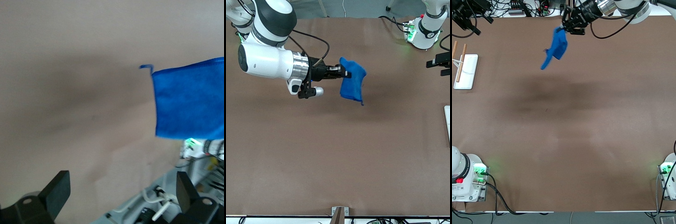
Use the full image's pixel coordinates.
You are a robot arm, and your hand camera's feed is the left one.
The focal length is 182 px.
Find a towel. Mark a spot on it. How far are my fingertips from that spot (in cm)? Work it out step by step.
Where the fingertips would meet: at (123, 182), depth ≈ 16.4 cm
Towel: at (200, 100), depth ≈ 41.2 cm
Ahead = object depth - fingertip depth = 41.2 - 16.4 = 24.8 cm
Right of the fingertips ≈ 16.2 cm
Down from the fingertips ≈ -9.4 cm
Total distance = sqrt(ahead^2 + right^2 + down^2) = sqrt(24.8^2 + 16.2^2 + (-9.4)^2) = 31.1 cm
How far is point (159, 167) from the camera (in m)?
1.017
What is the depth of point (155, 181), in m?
1.037
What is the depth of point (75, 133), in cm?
59.7
